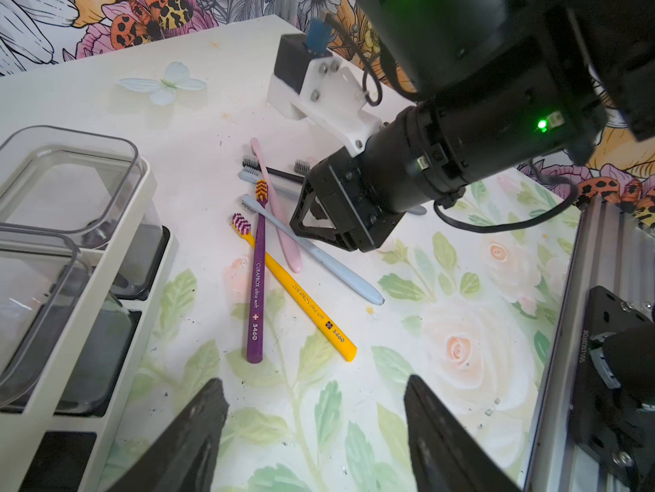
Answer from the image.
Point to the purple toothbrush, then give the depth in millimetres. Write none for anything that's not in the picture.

255,294, 257 millimetres

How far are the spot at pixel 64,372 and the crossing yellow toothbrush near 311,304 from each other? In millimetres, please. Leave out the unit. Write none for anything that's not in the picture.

176

